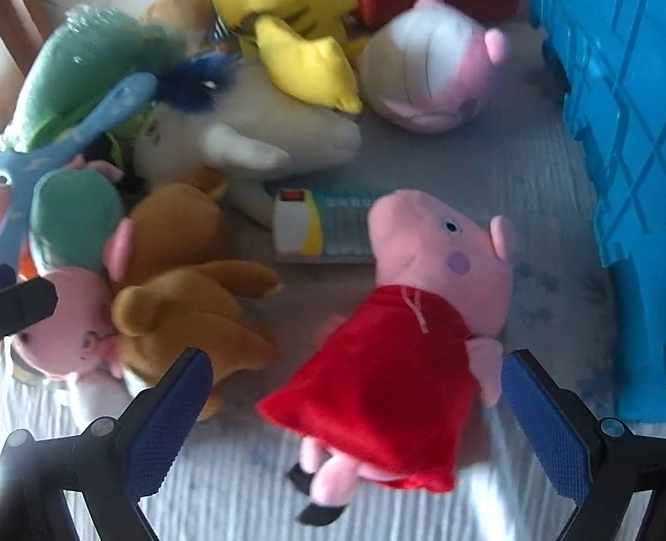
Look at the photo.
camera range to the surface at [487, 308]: 20 centimetres
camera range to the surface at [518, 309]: 25 centimetres
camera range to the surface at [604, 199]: 17 centimetres
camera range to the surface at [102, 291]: 23 centimetres
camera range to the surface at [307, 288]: 29 centimetres
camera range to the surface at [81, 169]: 24 centimetres
